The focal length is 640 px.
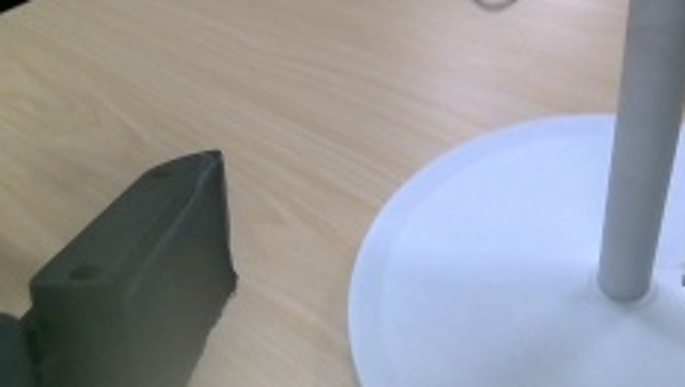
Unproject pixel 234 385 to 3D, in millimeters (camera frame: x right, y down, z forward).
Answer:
(-39, 70, 247)

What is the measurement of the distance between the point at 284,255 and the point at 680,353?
0.535 feet

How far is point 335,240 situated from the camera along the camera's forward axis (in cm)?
29.3

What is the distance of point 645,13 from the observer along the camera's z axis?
16.0 centimetres

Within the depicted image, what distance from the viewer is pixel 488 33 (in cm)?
40.9

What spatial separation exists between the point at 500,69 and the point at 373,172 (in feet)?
0.372

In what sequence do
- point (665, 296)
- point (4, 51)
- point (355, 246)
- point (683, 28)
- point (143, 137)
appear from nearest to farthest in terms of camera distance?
point (683, 28)
point (665, 296)
point (355, 246)
point (143, 137)
point (4, 51)

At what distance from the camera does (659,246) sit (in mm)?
241

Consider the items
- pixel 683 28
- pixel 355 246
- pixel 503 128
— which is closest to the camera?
pixel 683 28

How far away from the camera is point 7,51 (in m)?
0.509

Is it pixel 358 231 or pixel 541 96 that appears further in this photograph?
pixel 541 96

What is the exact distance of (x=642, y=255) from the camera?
211 mm

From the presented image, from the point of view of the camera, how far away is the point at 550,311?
9.05 inches

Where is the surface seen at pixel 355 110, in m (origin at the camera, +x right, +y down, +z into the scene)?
(0.008, -0.048, 0.368)

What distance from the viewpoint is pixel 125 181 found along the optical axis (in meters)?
0.353

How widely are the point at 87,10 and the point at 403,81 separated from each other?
311 millimetres

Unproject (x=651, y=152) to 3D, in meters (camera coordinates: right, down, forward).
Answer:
(0.092, -0.012, 0.183)

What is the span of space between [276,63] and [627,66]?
0.284 metres

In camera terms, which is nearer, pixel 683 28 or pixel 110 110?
pixel 683 28

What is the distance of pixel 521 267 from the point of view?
9.73 inches

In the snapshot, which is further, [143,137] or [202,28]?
[202,28]

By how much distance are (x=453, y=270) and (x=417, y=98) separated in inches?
5.55

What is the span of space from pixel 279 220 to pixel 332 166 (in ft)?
0.140
